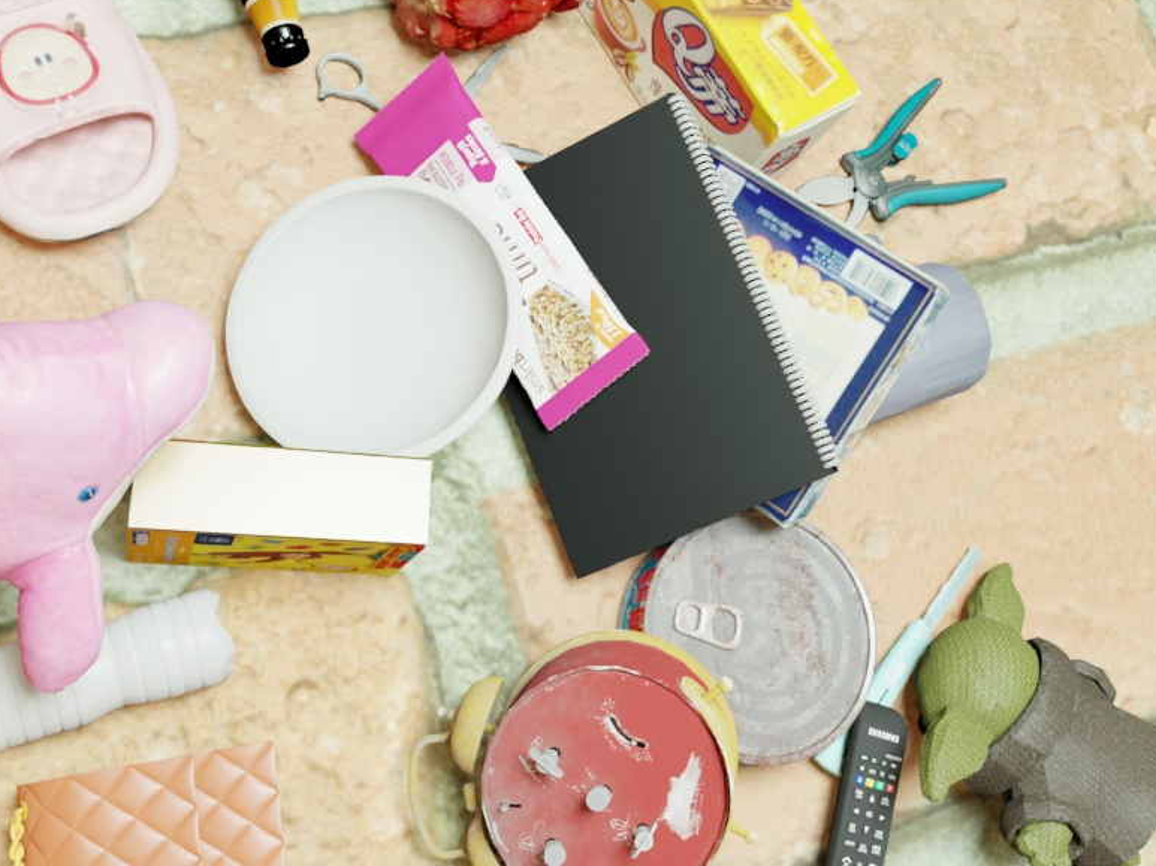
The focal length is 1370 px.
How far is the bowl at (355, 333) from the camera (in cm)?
69.0
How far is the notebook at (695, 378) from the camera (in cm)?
70.0
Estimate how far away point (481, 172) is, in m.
0.70
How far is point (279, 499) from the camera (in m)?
0.62
